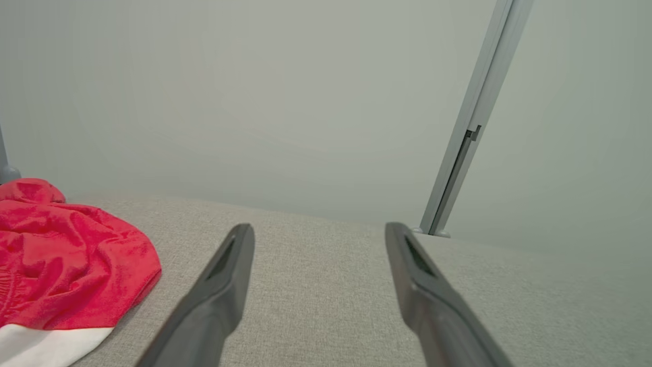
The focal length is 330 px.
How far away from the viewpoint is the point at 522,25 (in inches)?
25.34

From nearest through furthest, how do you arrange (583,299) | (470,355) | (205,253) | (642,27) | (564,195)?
1. (470,355)
2. (205,253)
3. (583,299)
4. (642,27)
5. (564,195)

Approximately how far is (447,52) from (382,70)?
12.8cm

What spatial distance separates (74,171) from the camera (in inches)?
29.15

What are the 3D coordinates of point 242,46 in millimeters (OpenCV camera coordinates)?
(-160, -260, 651)

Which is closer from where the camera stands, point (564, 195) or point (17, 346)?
point (17, 346)

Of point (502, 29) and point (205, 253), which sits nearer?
point (205, 253)

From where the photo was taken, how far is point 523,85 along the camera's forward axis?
0.684m

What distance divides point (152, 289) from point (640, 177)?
1.004 m

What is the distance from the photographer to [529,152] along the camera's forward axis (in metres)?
0.735

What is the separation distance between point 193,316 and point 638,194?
3.401 feet

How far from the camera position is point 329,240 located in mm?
417

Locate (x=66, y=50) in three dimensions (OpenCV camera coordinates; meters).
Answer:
(-0.505, -0.259, 0.647)

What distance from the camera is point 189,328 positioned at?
0.063 meters

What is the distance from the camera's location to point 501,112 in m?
0.706

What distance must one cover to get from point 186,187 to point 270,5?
41.8 centimetres

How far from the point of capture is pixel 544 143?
28.58 inches

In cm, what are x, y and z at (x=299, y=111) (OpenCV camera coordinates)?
(-5.6, -14.6, 69.5)

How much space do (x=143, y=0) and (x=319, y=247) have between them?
0.571 m

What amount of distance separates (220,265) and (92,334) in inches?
8.27

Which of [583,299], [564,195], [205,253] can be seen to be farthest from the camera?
[564,195]

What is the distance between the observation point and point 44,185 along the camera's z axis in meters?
0.380

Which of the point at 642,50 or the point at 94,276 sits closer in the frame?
the point at 94,276
